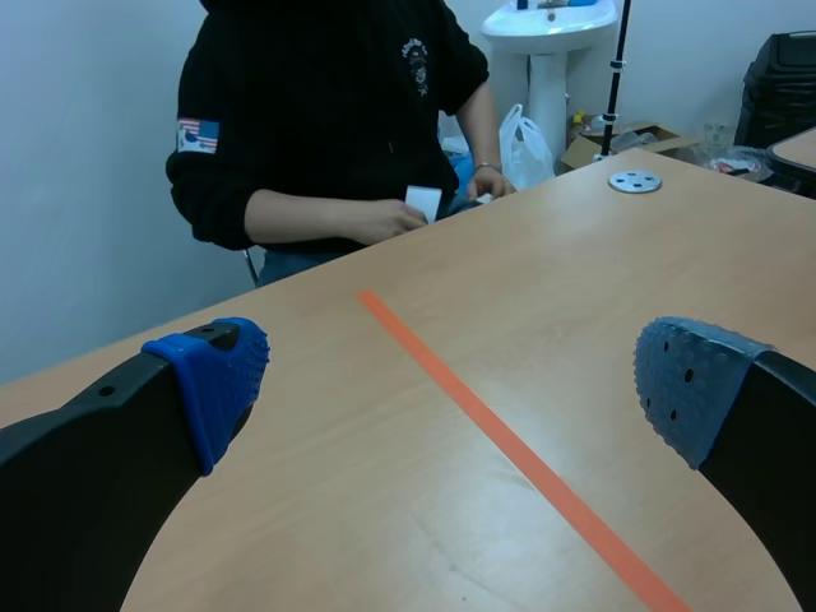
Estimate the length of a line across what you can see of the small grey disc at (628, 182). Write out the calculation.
True size ≈ 7.6 cm
Endpoints: (610, 182), (662, 182)
Size in pixels = 662 − 610 = 52 px
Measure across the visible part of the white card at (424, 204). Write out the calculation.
True size ≈ 5.7 cm
Endpoints: (406, 200), (439, 207)
Size in pixels = √((439 − 406)² + (207 − 200)²) = 34 px
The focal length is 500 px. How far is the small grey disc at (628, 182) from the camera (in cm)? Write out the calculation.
Distance from the camera = focal length × true size ÷ size in pixels = 500 × 7.6 ÷ 52 = 73.1 cm
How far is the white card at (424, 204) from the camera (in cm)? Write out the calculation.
Distance from the camera = focal length × true size ÷ size in pixels = 500 × 5.7 ÷ 34 = 83.8 cm
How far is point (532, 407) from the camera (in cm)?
44.0
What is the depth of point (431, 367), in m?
0.493
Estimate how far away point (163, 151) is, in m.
0.930
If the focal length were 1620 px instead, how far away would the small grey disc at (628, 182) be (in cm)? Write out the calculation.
Distance from the camera = focal length × true size ÷ size in pixels = 1620 × 7.6 ÷ 52 = 236.8 cm
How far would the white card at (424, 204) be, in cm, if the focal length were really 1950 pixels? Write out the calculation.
Distance from the camera = focal length × true size ÷ size in pixels = 1950 × 5.7 ÷ 34 = 326.9 cm
